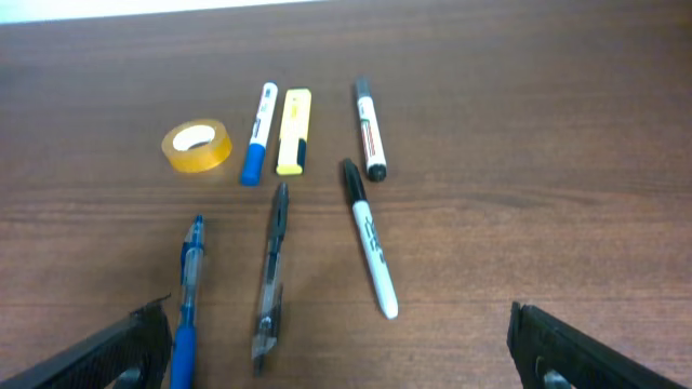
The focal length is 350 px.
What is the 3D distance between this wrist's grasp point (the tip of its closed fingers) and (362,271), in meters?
0.145

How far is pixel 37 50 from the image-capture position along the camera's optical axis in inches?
19.56

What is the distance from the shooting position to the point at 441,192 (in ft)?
0.914

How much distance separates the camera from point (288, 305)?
0.741 ft

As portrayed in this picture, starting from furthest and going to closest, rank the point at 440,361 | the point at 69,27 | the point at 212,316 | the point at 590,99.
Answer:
the point at 69,27
the point at 590,99
the point at 212,316
the point at 440,361

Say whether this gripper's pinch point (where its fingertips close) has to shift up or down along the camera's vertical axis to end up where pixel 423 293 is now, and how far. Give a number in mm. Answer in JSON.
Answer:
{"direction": "down", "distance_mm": 30}

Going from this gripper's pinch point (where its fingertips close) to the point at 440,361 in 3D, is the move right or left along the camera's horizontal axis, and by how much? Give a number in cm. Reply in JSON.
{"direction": "right", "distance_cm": 5.6}

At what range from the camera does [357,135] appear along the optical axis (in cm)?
32.9

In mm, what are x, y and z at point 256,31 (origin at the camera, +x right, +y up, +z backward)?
(-120, 225, -488)

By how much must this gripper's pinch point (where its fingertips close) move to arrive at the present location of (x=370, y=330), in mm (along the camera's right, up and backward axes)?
(17, -48, -118)

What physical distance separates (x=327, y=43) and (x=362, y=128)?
0.635 feet

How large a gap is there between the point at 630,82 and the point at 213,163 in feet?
1.389

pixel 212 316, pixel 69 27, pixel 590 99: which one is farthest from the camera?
pixel 69 27

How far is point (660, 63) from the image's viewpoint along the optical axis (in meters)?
0.376

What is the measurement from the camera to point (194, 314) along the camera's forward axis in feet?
0.725

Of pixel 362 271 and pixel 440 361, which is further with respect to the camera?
pixel 362 271

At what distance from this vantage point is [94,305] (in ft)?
0.768

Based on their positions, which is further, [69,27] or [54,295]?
[69,27]

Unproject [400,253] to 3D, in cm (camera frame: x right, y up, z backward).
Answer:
(4.0, -4.2, -24.6)

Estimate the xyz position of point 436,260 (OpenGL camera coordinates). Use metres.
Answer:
(0.064, -0.046, -0.240)

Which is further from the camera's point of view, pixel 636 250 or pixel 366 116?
pixel 366 116

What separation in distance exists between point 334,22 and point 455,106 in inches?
9.53

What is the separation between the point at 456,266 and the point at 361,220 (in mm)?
72

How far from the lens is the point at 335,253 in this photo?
249 millimetres

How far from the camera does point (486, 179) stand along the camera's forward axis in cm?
28.4

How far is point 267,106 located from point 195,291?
7.47 inches

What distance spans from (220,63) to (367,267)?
0.337 metres
